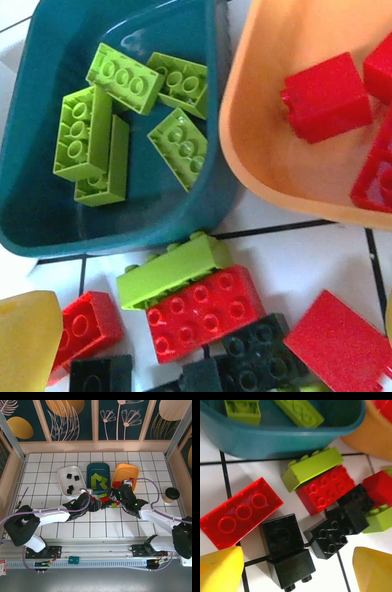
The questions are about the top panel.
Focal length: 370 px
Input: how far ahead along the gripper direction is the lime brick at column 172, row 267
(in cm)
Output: I'd say 9.2 cm.
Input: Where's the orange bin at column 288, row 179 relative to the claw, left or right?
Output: For the orange bin at column 288, row 179, it's right.
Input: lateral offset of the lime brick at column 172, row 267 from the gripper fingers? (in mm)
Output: Looks like 25 mm to the left.
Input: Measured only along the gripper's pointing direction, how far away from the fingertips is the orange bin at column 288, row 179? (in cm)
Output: The orange bin at column 288, row 179 is 12.9 cm ahead.
